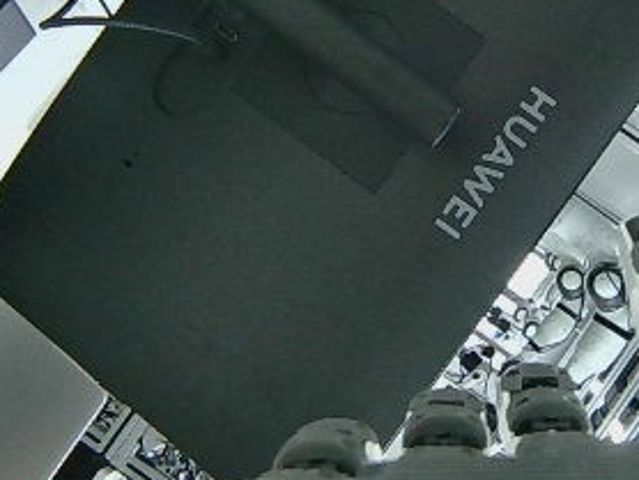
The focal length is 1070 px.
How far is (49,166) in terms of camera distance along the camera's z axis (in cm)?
74.3

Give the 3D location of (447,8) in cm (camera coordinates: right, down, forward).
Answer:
(7.9, -14.5, 65.4)

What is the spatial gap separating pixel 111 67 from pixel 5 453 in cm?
35.1

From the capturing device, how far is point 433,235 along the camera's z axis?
25.65 inches

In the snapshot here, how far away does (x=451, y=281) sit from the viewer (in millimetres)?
648

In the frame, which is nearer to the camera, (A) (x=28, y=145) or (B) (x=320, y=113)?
(B) (x=320, y=113)

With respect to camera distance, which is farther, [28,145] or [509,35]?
[28,145]

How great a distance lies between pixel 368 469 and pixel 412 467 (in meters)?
0.015

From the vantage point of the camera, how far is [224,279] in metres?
0.693

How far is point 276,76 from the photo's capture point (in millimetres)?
686

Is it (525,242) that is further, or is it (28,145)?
(28,145)

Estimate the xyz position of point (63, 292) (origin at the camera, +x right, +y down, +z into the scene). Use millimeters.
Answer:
(-167, 34, 736)

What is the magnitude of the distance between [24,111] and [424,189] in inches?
16.69

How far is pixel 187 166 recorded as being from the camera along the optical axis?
704 mm

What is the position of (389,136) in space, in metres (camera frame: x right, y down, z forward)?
(0.043, -0.064, 0.661)

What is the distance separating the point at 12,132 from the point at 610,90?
1.769 feet

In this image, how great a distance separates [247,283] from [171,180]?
0.086 m

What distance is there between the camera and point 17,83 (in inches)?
35.16

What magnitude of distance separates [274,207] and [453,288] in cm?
12.5

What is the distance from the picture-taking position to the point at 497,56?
644 millimetres

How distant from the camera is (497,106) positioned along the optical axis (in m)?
0.643
